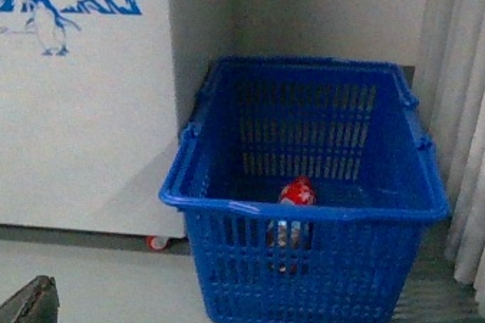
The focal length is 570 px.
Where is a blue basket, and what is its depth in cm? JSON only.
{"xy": [323, 267], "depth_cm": 75.2}
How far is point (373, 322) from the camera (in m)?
0.796
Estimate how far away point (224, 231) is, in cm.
73.1
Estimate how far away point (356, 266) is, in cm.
74.1
